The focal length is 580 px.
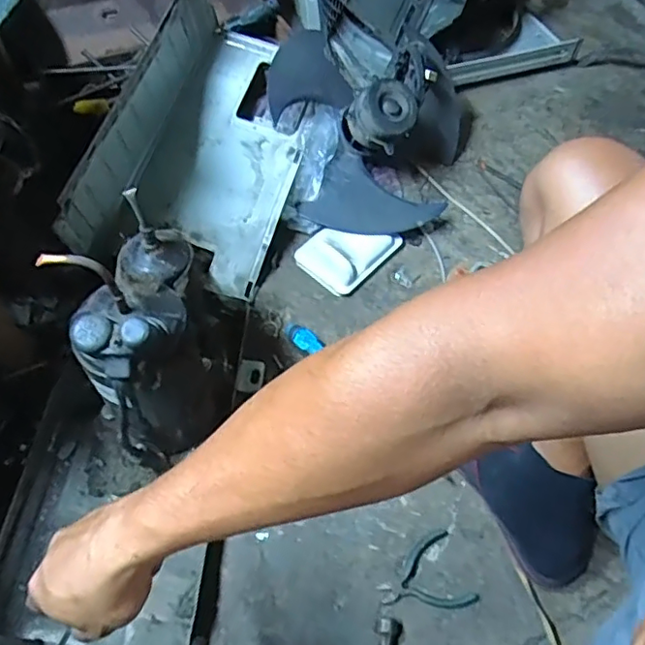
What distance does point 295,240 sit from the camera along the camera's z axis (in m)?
1.001

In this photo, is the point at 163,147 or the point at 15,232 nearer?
the point at 15,232

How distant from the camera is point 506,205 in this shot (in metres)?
1.069

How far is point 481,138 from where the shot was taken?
3.788 feet

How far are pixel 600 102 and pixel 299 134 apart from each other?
0.782 metres

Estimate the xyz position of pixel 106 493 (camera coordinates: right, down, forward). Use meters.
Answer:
(-0.267, 0.209, 0.744)

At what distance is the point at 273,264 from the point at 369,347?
27.88 inches

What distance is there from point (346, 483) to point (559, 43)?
4.427 ft

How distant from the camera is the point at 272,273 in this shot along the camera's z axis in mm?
961

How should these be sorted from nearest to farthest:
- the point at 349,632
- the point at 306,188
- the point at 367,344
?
1. the point at 367,344
2. the point at 349,632
3. the point at 306,188

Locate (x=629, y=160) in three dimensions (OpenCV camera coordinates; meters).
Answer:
(0.282, -0.149, 0.507)

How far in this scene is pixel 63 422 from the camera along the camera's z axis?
2.607ft

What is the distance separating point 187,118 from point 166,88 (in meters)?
0.059

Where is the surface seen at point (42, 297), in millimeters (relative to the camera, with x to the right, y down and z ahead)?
(-425, -41, 888)

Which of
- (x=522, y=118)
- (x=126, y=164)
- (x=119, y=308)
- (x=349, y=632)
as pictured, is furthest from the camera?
(x=522, y=118)

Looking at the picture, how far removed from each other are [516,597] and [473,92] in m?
0.990

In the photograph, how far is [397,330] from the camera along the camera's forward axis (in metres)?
0.273

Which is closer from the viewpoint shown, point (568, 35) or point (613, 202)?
point (613, 202)

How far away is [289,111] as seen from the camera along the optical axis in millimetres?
964

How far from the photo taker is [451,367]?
0.851 ft

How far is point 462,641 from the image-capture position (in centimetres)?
70.5

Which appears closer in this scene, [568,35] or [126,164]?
[126,164]

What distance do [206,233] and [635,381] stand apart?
0.774m
